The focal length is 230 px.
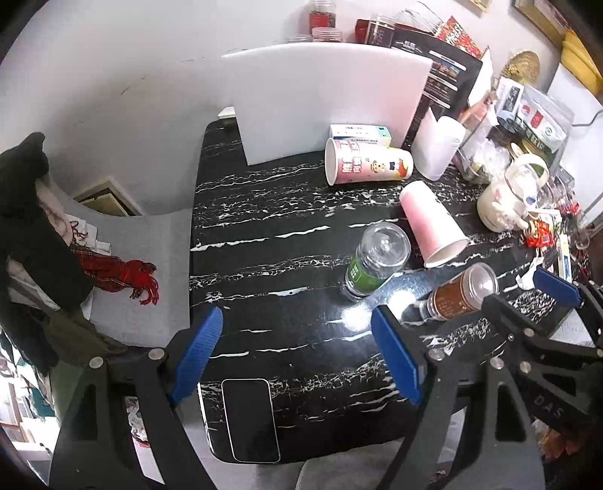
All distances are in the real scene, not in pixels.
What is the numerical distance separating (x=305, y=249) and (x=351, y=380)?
221mm

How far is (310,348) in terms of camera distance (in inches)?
12.28

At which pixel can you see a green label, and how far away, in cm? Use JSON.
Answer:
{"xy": [363, 277], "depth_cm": 26.9}

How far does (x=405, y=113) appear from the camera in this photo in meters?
0.38

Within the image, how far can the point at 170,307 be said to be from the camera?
62.7cm

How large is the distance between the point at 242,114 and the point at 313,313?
0.36 meters

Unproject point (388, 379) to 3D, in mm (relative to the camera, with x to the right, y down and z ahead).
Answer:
(136, 206, 282)

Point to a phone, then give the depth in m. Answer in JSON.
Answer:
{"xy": [250, 420], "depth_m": 0.259}

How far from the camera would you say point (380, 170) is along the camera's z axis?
0.39 metres

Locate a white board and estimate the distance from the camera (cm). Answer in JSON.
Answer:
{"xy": [325, 101], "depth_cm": 36.2}

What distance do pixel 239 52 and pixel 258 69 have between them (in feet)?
0.15

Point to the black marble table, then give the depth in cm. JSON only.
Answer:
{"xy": [264, 264], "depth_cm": 37.2}

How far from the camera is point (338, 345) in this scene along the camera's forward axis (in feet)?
1.02

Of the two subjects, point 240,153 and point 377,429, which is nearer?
point 377,429

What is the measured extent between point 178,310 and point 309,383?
1.676 ft

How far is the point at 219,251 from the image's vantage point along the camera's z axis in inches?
15.16

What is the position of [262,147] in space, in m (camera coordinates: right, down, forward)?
(-0.071, -0.191, 0.439)

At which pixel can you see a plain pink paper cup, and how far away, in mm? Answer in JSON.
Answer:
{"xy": [430, 221], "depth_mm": 319}

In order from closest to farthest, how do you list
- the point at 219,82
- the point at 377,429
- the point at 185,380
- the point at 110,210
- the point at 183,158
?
the point at 185,380 → the point at 377,429 → the point at 219,82 → the point at 183,158 → the point at 110,210

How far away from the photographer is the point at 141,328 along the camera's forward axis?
583 mm

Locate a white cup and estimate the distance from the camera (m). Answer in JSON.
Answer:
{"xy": [438, 147], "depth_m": 0.370}

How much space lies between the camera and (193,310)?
34.2 centimetres

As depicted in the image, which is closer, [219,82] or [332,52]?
[332,52]
